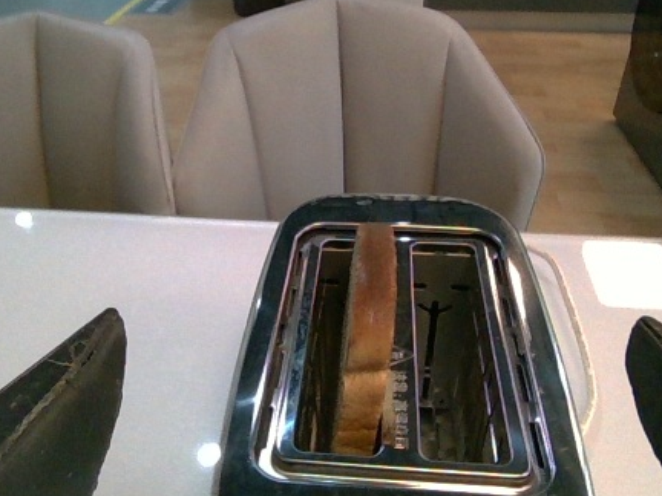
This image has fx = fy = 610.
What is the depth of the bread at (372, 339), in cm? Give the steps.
Physical size ≈ 2.1 cm
Endpoints: (342, 337), (391, 341)
Apparent size = sqrt((391 - 342)^2 + (341 - 337)^2) = 49 px
Distance = focal length * physical size / apparent size = 610 * 2.1 / 49 = 26.1 cm
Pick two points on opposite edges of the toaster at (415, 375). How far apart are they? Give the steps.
Physical size ≈ 15.3 cm
Endpoints: (235, 377), (565, 375)
Apparent size = sqrt((565 - 235)^2 + (377 - 375)^2) = 330 px
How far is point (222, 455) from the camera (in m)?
0.250
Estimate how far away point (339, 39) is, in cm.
86.3
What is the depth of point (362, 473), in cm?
23.7
